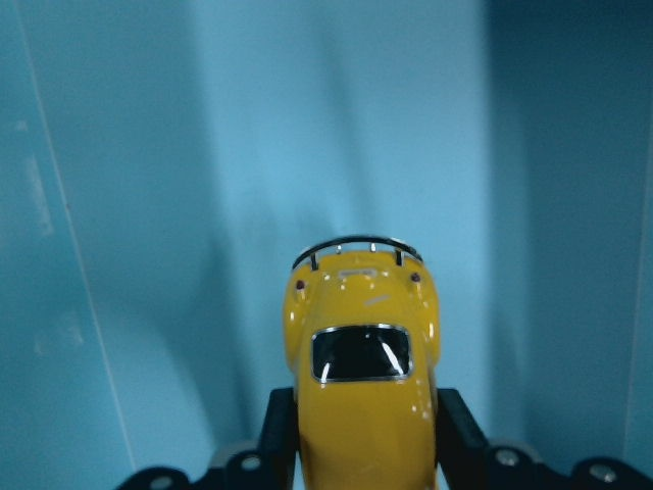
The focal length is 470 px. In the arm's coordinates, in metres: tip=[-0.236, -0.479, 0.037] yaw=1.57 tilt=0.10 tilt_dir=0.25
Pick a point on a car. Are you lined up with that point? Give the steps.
Car: at (361, 308)
Spot straight below the gripper: (363, 415)
Error right in the picture ≈ -0.001 m
Error up in the picture ≈ 0.045 m
Picture right, in the arm's axes = (cos(yaw), sin(yaw)) = (cos(1.57), sin(1.57)) = (0.001, 1.000)
Picture up, in the arm's axes = (-sin(yaw), cos(yaw)) = (-1.000, 0.001)
Move = error right × picture right + error up × picture up = -0.001 × (0.001, 1.000) + 0.045 × (-1.000, 0.001) = (-0.045, -0.001) m
New position = tip + move = (-0.236, -0.479) + (-0.045, -0.001) = (-0.281, -0.480) m
Length of the move = √((-0.045)² + (-0.001)²) = 0.045 m
Lined up (within 0.02 m)? 0.045 ≥ 0.02, so no
